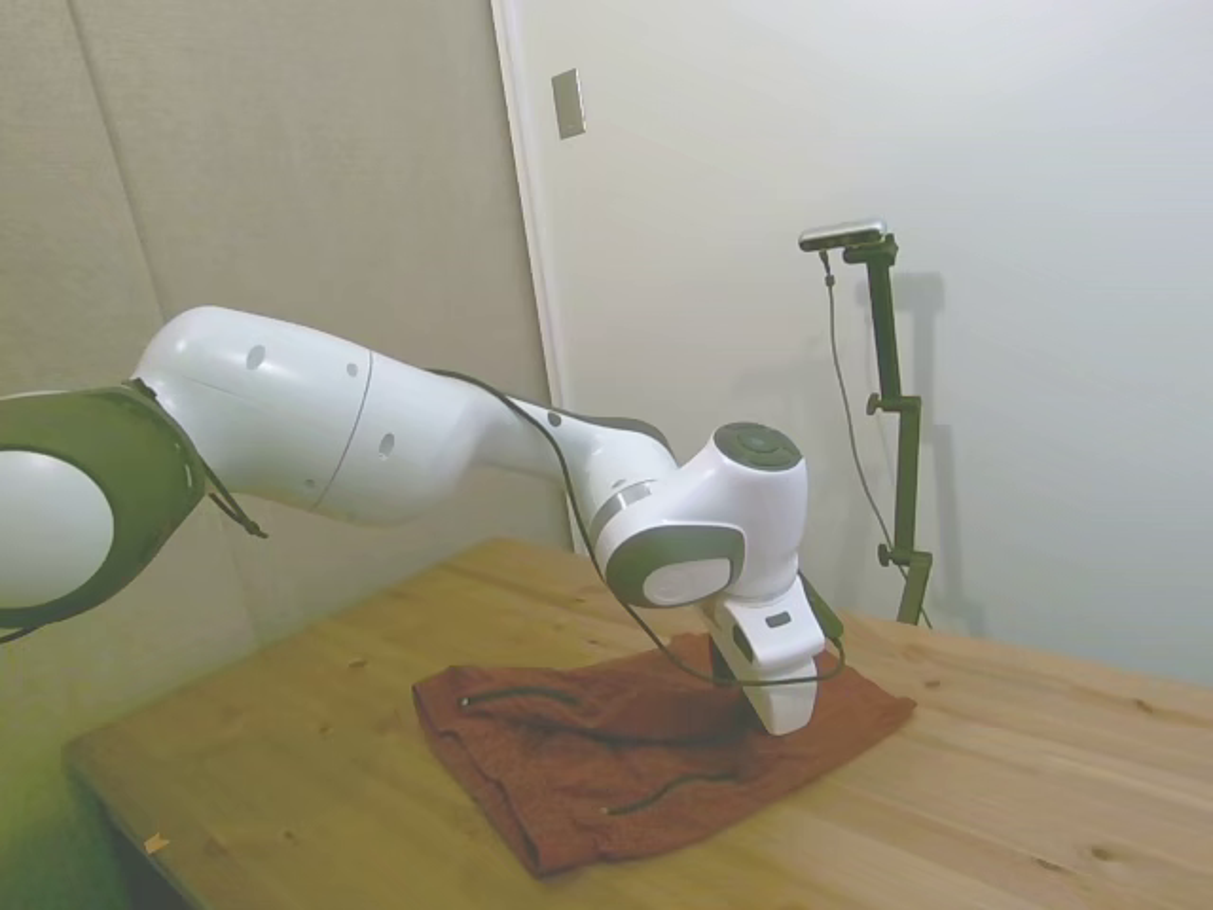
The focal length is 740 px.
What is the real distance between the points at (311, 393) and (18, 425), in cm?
13.0
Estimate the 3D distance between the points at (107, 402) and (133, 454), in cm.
3.0
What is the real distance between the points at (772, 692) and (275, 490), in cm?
41.2
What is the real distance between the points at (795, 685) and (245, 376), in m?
0.470
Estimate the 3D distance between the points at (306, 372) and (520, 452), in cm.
21.5
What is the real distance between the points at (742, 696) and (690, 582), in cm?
21.8
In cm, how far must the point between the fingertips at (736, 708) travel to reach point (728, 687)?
2.3
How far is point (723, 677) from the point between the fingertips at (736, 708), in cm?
3.4
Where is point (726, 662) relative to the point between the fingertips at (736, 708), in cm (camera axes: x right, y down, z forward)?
-1.2, -5.1, -1.2
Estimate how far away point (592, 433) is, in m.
0.630
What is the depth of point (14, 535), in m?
0.304
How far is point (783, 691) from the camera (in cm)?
61.1
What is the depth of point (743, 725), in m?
0.736
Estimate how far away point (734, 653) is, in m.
0.688
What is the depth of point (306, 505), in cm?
43.7
